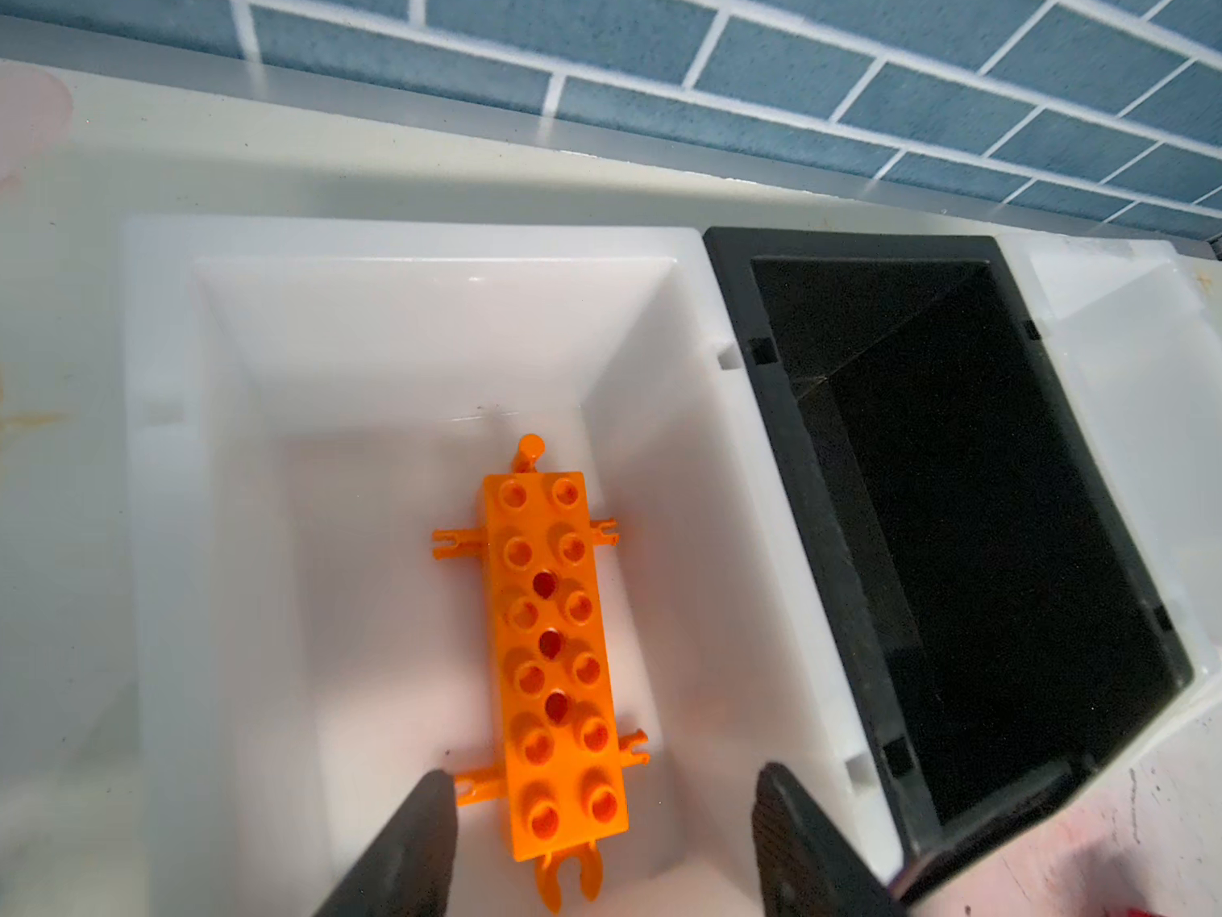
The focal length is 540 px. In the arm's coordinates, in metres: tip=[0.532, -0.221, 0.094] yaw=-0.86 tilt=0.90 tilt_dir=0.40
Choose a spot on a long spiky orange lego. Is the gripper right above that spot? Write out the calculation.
Long spiky orange lego: at (556, 653)
Going straight down, the gripper lands at: (532, 748)
Gap right in the image ≈ 0.007 m
Gap up in the image ≈ 0.022 m
Image right, in the arm's axes = (cos(yaw), sin(yaw)) = (cos(-0.86), sin(-0.86)) = (0.652, -0.758)
Image up, in the arm's axes = (-sin(yaw), cos(yaw)) = (0.758, 0.652)
Move = gap right · image right + gap up · image up = 0.007 · (0.652, -0.758) + 0.022 · (0.758, 0.652) = (0.021, 0.009) m
Target = tip + move = (0.532, -0.221) + (0.021, 0.009) = (0.553, -0.212) m
Distance to move = √(0.021² + 0.009²) = 0.023 m
Lined up (within 0.02 m)? 0.023 ≥ 0.02, so no
